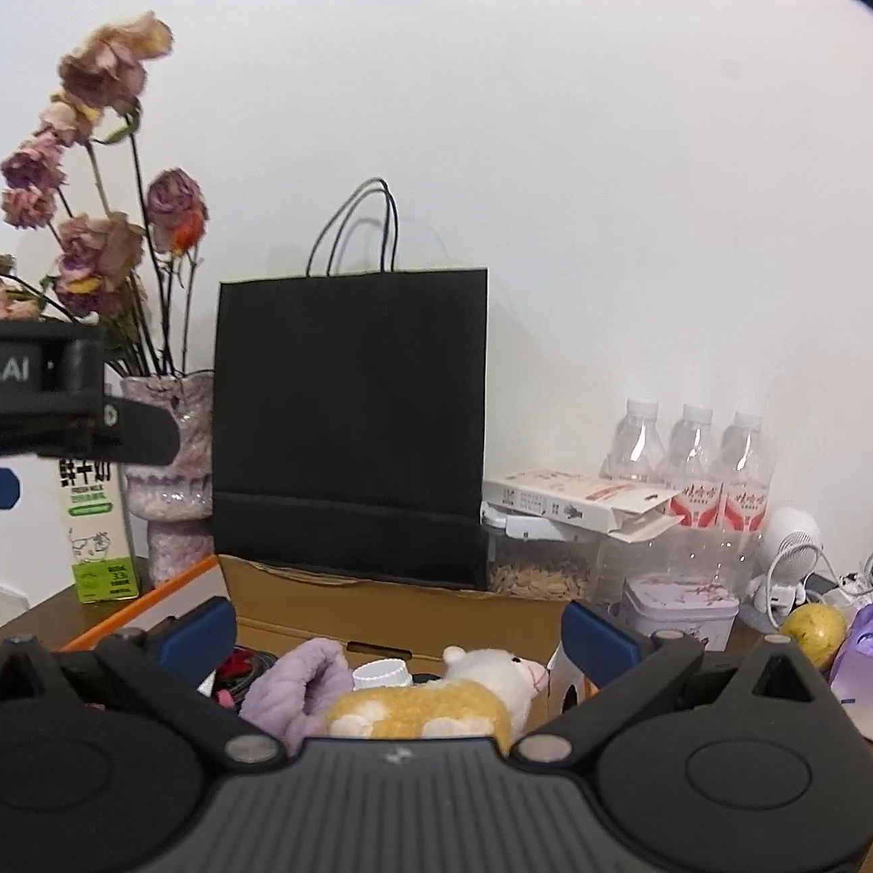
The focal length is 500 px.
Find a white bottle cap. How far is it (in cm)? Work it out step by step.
Location: (379, 672)
Opposite edges: (352, 676), (408, 671)
Size in pixels = √((408 − 352)² + (676 − 671)²) = 56 px
True size ≈ 3.8 cm
Distance from the camera = focal length × true size ÷ size in pixels = 500 × 3.8 ÷ 56 = 33.9 cm
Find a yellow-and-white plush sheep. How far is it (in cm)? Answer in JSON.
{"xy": [453, 699], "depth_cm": 22.9}
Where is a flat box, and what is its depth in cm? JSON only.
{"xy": [574, 501], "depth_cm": 37.8}
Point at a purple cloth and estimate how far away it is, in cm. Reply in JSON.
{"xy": [299, 685], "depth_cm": 28.7}
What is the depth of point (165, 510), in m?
0.463
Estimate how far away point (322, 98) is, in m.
0.457
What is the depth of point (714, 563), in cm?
43.6
